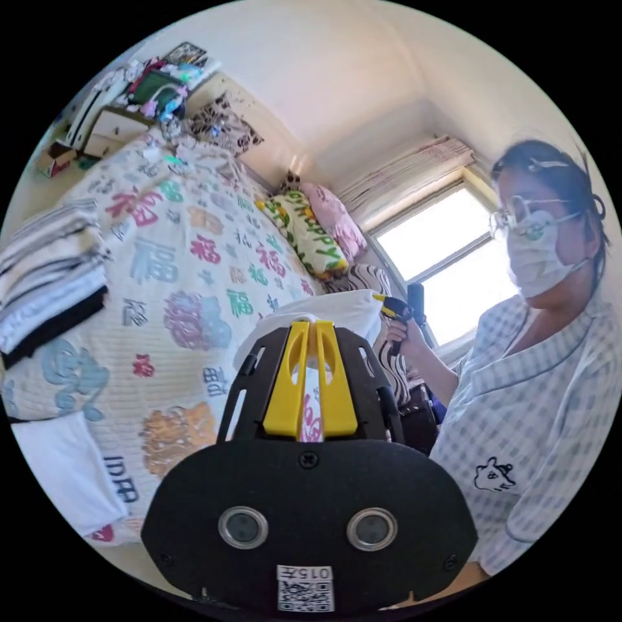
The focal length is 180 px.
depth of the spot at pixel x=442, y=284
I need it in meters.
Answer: Roughly 1.614 m.
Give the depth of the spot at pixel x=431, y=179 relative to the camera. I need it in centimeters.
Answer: That's 141.5 cm.
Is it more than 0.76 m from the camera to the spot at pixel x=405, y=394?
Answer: Yes
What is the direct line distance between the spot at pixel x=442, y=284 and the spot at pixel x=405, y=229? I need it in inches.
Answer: 30.8 in or so.
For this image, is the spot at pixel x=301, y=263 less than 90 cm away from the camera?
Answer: No
